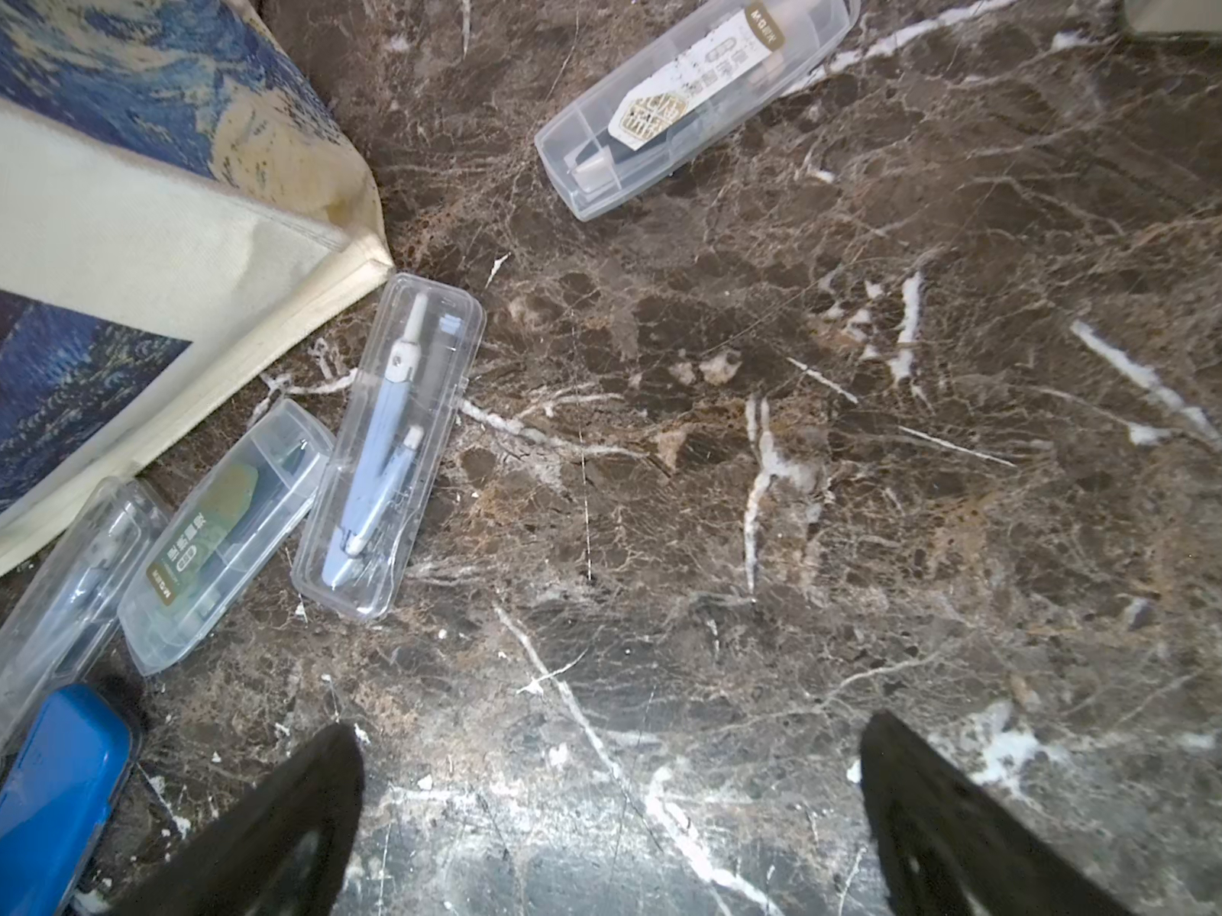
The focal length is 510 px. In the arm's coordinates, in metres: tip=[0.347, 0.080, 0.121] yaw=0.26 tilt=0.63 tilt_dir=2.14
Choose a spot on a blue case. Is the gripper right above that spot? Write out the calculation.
Blue case: at (53, 809)
Where the gripper would land: (670, 631)
Offset right in the picture ~ -0.288 m
Offset up in the picture ~ -0.086 m
Picture right, in the arm's axes = (cos(yaw), sin(yaw)) = (cos(0.26), sin(0.26)) = (0.966, 0.257)
Picture up, in the arm's axes = (-sin(yaw), cos(yaw)) = (-0.257, 0.966)
Move = offset right * picture right + offset up * picture up = -0.288 * (0.966, 0.257) + (-0.086) * (-0.257, 0.966) = (-0.256, -0.157) m
Goal = tip + move = (0.347, 0.080) + (-0.256, -0.157) = (0.091, -0.077) m
Length of the move = sqrt((-0.256)**2 + (-0.157)**2) = 0.300 m
Lined up (within 0.02 m)? 0.300 >= 0.02, so no
